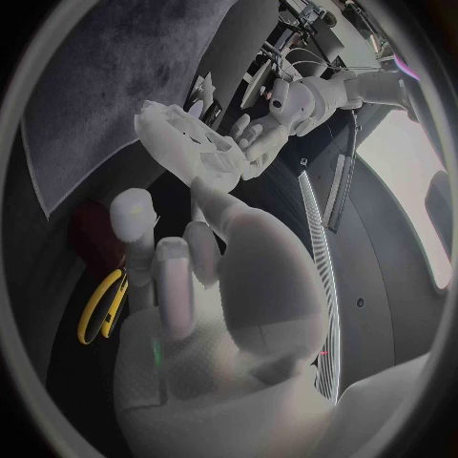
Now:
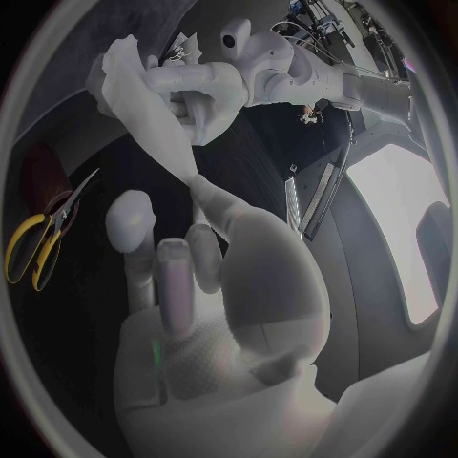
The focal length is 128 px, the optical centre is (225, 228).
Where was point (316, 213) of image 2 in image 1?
[335, 205]
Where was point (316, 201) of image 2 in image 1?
[334, 194]
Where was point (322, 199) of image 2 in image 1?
[339, 191]
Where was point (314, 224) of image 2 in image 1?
[335, 216]
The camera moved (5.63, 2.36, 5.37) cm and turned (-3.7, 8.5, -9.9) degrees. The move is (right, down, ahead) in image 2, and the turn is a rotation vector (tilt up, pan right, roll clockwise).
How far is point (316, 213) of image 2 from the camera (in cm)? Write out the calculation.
Same point in image 1: (335, 205)
Lens distortion: too large to triangulate
Depth ≈ 58.1 cm
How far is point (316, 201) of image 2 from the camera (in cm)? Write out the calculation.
Same point in image 1: (334, 194)
Lens distortion: too large to triangulate
Depth ≈ 59.5 cm
